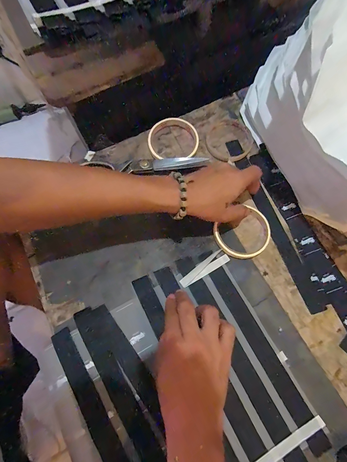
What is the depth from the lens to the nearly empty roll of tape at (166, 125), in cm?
41.7
